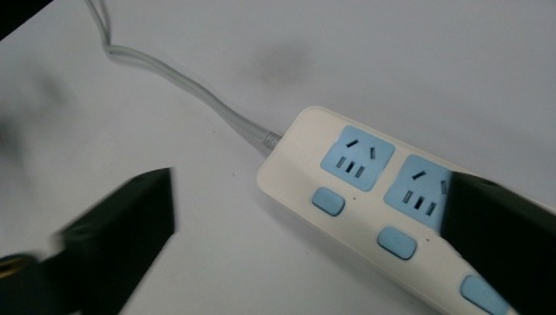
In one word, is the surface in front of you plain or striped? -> Plain
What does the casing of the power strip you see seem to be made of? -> Hard plastic
Please verify whether the lens is less than 40 cm from the strip @ (357, 197). Write 1 for yes and 0 for no. -> 1
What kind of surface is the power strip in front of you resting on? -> A flat, pale surface
